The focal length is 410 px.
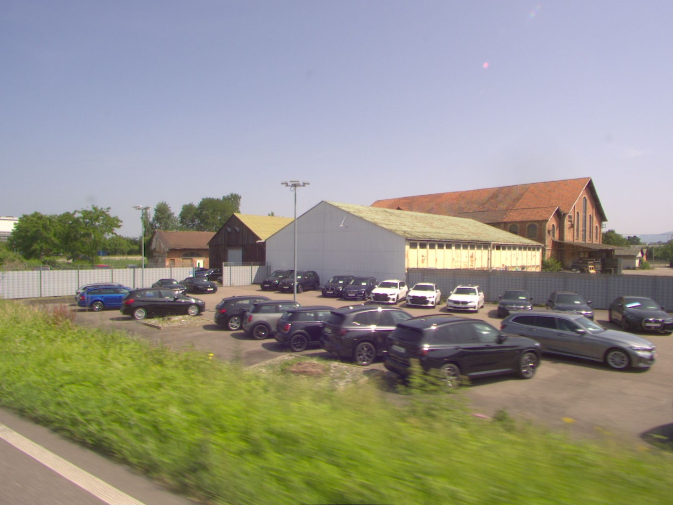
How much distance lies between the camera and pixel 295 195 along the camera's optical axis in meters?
24.6

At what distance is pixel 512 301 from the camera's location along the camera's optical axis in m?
22.8

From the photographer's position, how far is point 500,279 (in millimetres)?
29777

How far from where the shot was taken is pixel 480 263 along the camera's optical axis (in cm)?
4203

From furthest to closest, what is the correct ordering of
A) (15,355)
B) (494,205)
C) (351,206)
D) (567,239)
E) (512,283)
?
1. (494,205)
2. (567,239)
3. (351,206)
4. (512,283)
5. (15,355)

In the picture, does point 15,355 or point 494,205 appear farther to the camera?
point 494,205

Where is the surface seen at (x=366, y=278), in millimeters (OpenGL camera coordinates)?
(2363, -1948, -32144)

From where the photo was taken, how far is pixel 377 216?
40.1 m

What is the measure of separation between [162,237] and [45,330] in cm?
6003

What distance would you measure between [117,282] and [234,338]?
1749cm

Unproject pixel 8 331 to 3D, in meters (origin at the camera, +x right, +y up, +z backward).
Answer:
(-6.15, -1.43, -7.87)

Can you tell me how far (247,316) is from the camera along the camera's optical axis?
16889mm

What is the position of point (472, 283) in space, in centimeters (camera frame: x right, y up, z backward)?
(1021, -223, -3084)

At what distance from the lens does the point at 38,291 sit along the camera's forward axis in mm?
33152

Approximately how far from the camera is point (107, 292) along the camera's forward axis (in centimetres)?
2606

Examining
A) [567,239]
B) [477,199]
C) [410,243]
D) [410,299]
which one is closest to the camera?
[410,299]

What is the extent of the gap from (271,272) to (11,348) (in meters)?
41.4

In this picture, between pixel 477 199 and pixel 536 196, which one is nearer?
pixel 536 196

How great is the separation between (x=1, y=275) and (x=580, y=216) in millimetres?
70072

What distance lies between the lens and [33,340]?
7.22 m

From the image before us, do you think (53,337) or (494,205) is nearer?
(53,337)

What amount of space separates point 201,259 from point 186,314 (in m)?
44.5

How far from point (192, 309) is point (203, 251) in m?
45.6
